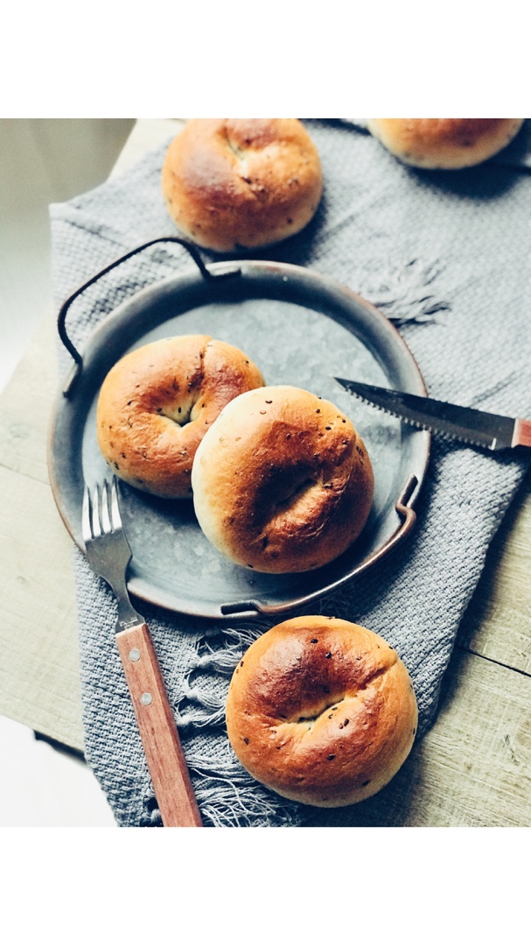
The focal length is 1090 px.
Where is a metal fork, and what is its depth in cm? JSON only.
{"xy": [138, 661], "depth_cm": 58.7}
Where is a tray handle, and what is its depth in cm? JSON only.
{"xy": [104, 272], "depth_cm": 62.1}
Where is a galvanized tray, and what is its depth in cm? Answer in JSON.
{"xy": [284, 353], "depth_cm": 65.4}
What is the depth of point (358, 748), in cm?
54.8
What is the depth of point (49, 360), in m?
0.683
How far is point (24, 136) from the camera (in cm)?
80.6
